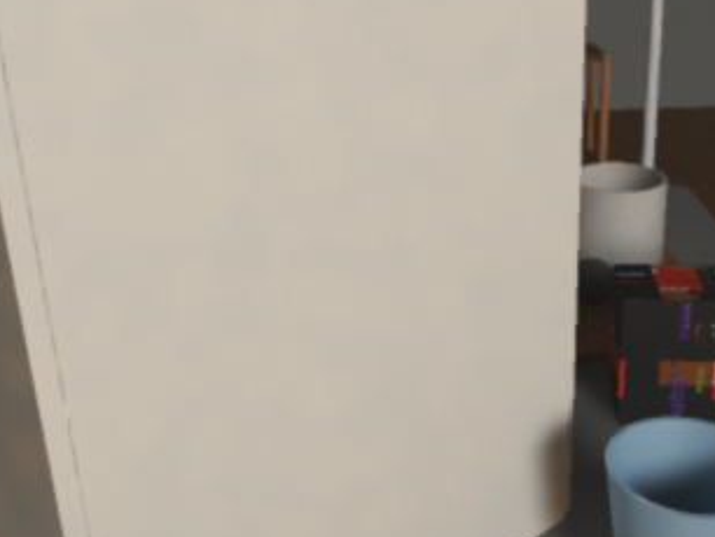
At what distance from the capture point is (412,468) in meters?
0.473

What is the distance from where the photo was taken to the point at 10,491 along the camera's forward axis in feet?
1.471

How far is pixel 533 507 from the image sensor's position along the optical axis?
54.8 cm

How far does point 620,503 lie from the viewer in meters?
0.450

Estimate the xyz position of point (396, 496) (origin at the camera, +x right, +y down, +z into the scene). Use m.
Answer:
(0.021, 0.115, 0.472)

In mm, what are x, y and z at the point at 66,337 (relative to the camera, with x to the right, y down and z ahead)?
(-104, 24, 341)

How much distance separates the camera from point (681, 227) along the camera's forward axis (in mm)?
988

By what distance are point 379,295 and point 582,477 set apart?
10.27 inches

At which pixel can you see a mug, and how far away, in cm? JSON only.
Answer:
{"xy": [622, 215], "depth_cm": 80.7}

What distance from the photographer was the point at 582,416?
2.195 ft

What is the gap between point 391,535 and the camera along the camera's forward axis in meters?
0.479

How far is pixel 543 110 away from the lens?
45.1cm
